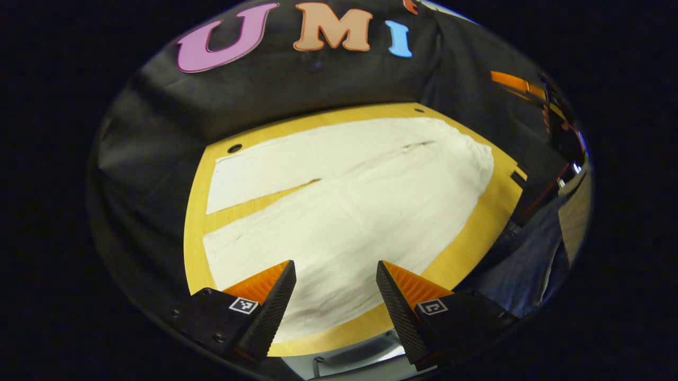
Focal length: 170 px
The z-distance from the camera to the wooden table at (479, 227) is 23.6 centimetres.
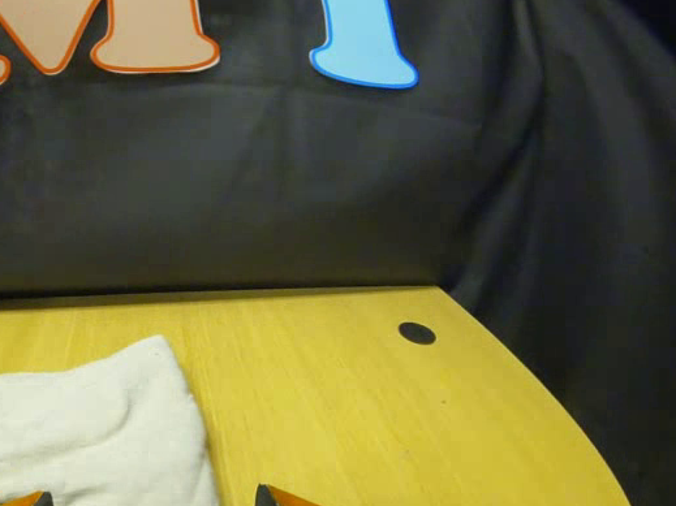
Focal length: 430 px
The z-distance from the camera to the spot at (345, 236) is 62.0 centimetres.
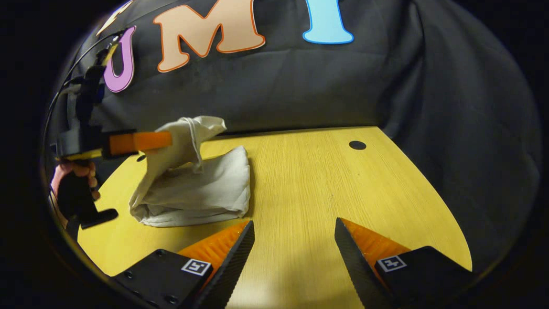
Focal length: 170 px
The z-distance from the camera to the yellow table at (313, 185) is 37.2 centimetres.
